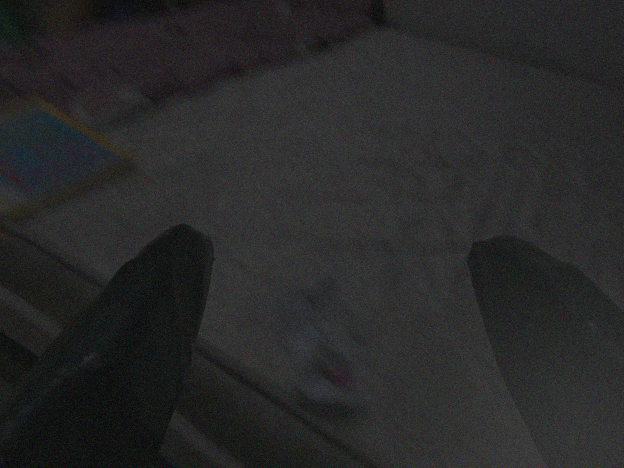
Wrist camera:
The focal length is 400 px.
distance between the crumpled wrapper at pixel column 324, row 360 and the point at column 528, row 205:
16.0 in
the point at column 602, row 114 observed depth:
36.0 in
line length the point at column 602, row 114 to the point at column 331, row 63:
25.4 in
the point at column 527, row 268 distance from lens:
3.0 in
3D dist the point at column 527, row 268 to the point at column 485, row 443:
10.5 in
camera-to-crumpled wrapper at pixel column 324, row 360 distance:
12.5 in
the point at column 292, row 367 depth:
12.3 in
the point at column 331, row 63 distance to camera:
37.2 in
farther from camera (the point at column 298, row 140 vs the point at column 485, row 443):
The point at column 298, row 140
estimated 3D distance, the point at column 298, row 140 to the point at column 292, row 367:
15.6 in
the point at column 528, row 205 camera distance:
21.9 in
